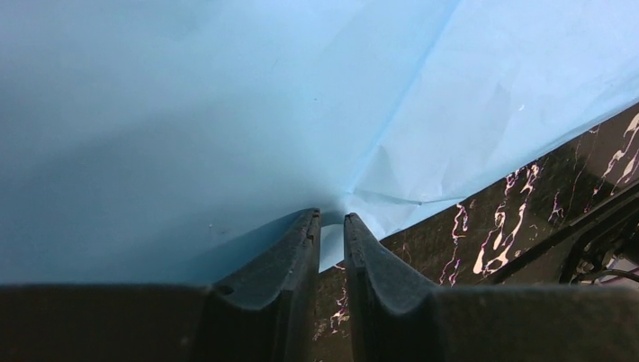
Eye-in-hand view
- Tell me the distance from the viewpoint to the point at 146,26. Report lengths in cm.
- approximately 8.8 cm
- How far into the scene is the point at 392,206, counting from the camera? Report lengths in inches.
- approximately 6.4 in
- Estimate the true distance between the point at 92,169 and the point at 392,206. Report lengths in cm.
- approximately 10.9 cm
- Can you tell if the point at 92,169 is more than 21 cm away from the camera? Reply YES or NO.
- NO
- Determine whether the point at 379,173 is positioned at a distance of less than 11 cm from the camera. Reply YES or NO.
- NO
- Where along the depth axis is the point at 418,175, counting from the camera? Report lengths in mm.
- approximately 162 mm
